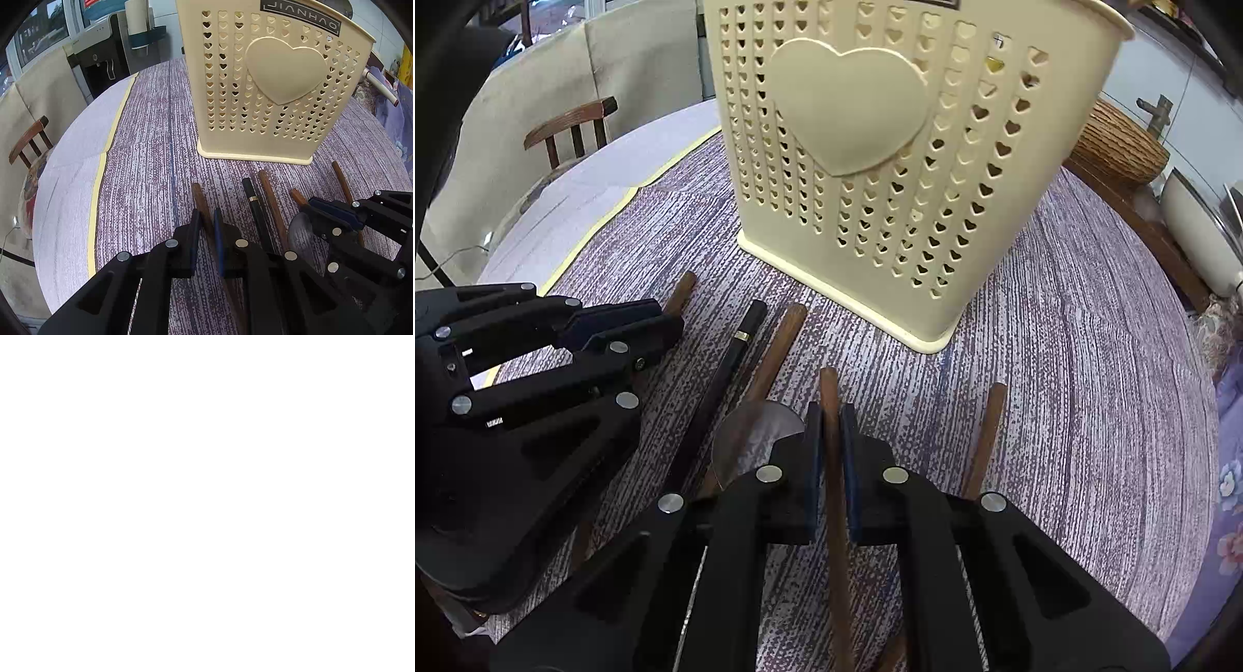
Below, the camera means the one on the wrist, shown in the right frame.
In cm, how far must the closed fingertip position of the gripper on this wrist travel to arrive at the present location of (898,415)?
2.8

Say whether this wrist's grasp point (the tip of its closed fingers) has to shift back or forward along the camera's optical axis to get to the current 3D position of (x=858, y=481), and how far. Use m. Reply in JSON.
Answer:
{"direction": "back", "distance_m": 0.054}

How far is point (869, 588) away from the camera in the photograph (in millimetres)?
92

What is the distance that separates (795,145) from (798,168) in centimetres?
1.1

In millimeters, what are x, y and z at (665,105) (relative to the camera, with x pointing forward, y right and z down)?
(625, -453, -634)

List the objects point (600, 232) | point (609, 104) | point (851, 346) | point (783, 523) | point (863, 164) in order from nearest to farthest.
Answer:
point (783, 523) < point (863, 164) < point (851, 346) < point (600, 232) < point (609, 104)

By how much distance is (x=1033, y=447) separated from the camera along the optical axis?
12.4 centimetres

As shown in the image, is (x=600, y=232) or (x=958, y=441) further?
(x=600, y=232)

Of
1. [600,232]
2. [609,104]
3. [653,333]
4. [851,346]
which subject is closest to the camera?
[653,333]

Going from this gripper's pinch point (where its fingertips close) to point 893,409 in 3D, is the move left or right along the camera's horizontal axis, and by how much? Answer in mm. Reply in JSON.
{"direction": "right", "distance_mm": 26}

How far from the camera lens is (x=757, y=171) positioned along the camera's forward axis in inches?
4.99

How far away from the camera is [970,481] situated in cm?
11.5

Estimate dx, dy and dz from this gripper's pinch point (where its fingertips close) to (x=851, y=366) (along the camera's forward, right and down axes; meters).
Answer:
(0.012, 0.008, -0.022)

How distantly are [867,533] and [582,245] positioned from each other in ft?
0.80

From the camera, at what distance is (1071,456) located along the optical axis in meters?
0.12

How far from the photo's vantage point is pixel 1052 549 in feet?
0.15

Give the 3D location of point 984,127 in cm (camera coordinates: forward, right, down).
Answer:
(6.1, 3.9, -5.2)

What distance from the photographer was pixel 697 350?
0.14 meters

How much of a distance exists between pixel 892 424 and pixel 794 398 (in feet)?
0.14

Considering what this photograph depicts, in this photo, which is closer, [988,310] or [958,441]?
[958,441]

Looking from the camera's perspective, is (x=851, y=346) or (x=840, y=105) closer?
(x=840, y=105)

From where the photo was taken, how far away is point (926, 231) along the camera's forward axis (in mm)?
101

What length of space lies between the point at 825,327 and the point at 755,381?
0.04 meters

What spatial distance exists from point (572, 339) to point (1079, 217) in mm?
419

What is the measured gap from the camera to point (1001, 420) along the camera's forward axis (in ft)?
0.43

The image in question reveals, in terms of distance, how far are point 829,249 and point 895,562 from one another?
13.3cm

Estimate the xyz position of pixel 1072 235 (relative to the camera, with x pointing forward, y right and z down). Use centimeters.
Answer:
(22.7, 22.9, -9.3)
